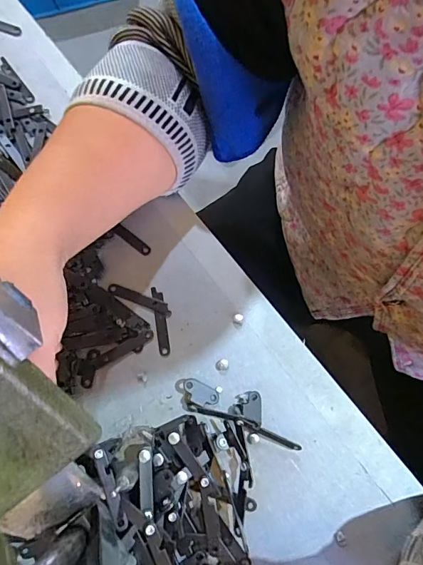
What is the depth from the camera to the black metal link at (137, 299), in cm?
32.0
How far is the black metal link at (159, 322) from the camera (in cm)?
31.7
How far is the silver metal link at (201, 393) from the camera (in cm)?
30.3
